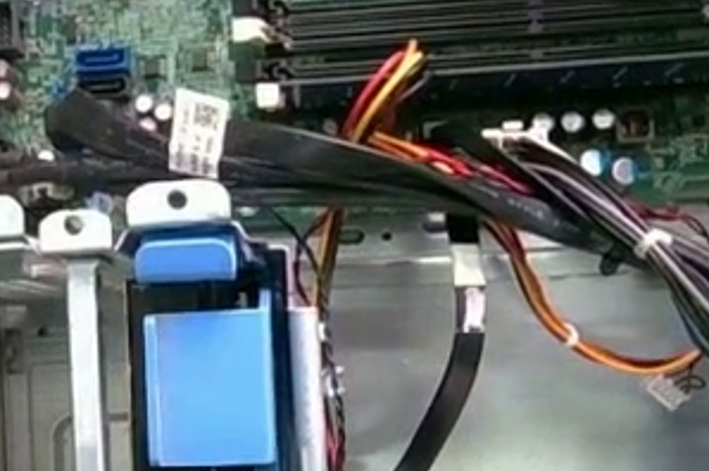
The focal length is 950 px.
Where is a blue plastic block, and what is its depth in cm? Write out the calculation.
Location: (208, 358)
Edge pixels: (206, 313), (213, 465)
Size in the image = √((213 - 206)² + (465 - 313)²) = 152 px
Real size ≈ 2.5 cm
Distance from the camera = focal length · real size / size in the image = 950 · 2.5 / 152 = 15.6 cm
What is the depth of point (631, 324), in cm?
29.9
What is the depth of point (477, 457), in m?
0.308
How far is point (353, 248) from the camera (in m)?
0.306
